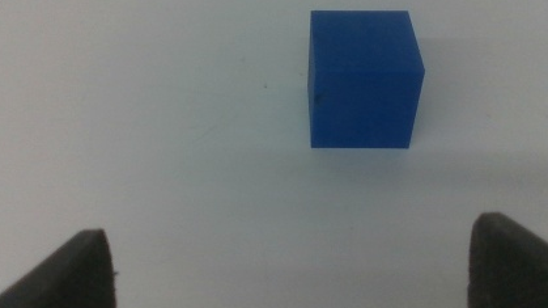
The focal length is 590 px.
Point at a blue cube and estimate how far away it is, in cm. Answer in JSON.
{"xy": [364, 77], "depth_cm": 25.7}
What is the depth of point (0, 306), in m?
0.09
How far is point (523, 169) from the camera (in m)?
0.28
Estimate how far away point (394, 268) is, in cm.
23.9
